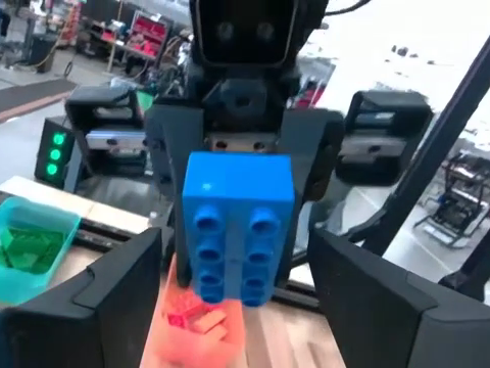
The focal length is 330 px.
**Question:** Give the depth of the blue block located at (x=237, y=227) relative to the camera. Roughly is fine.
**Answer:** ~10 centimetres.

